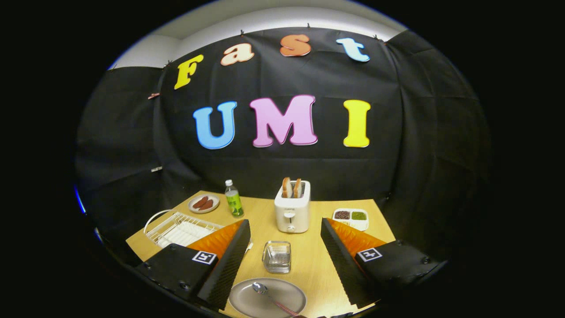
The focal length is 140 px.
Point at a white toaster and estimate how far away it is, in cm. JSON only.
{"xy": [291, 206], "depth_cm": 46.1}
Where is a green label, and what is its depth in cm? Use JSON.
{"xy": [234, 202], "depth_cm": 58.8}
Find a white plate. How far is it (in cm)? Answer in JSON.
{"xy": [212, 197], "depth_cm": 77.9}
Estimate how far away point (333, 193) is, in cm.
82.1
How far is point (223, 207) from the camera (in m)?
0.706
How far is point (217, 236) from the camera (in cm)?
9.9
